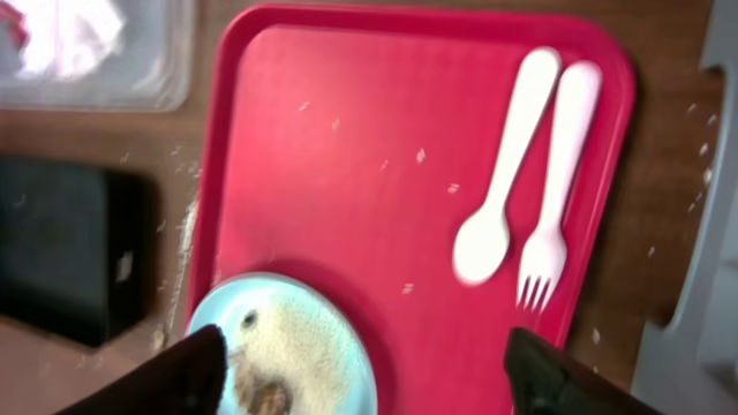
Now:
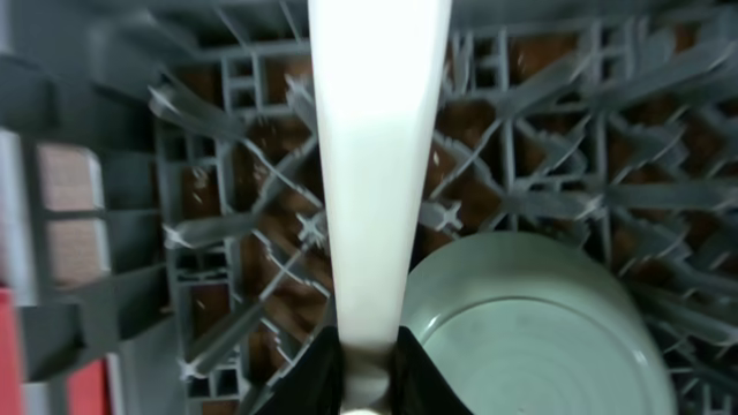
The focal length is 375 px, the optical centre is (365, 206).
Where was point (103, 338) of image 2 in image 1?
out of view
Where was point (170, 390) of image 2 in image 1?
out of view
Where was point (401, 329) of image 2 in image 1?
on the gripper
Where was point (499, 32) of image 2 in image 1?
out of view
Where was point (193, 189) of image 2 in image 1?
out of view
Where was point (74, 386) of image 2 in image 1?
out of view
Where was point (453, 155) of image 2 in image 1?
out of view
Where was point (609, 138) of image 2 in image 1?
out of view
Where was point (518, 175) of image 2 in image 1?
out of view
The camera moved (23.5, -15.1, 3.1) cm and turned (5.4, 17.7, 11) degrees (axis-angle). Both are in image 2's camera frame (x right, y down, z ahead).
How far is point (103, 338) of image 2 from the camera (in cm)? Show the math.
Same point in image 1: out of view, so can't triangulate
Estimated depth ≈ 16.8 cm
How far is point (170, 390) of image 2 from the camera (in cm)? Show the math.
Same point in image 1: out of view, so can't triangulate
Estimated depth ≈ 21.0 cm
